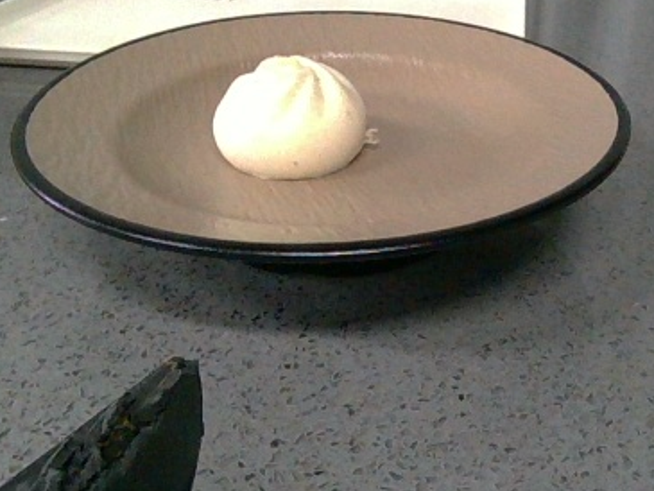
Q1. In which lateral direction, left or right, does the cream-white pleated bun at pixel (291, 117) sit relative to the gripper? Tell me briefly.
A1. Hmm, left.

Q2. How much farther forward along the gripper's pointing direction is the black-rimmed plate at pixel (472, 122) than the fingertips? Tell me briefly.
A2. Roughly 8.4 in ahead of the tips.

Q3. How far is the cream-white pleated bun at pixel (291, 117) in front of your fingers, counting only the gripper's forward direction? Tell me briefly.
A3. About 6.3 in, forward only.

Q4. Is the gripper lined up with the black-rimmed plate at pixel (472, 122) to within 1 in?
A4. No

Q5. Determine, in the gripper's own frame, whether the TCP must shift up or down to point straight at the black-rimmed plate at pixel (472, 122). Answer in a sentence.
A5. Move the gripper down.

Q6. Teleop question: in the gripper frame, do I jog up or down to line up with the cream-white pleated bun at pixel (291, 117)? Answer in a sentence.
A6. It's down in the gripper's frame.

